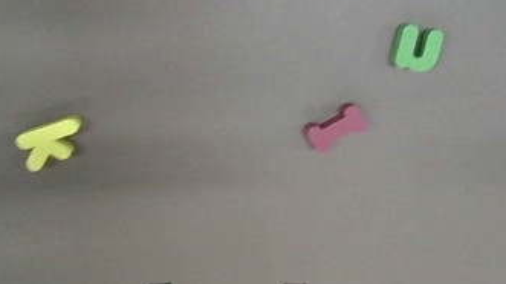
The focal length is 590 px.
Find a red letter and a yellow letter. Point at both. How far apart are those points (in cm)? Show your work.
Red letter: at (335, 127), depth ≈ 32.8 cm
Yellow letter: at (51, 139), depth ≈ 31.5 cm
Difference in the image plane ≈ 15.3 cm
Depth difference = 32.8 - 31.5 = 1.3 cm
Straight-line distance = √(difference in the image plane² + depth difference²) = √(15.3² + 1.3²) = 15.4 cm
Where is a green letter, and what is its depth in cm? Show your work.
Pixel: (418, 48)
Edges: (393, 43), (440, 53)
Apparent size = √((440 - 393)² + (53 - 43)²) = 48 px
True size ≈ 2.6 cm
Depth = focal length × true size / apparent size = 590 × 2.6 / 48 = 32.0 cm
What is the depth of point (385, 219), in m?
0.355
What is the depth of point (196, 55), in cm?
31.8
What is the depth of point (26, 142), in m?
0.314
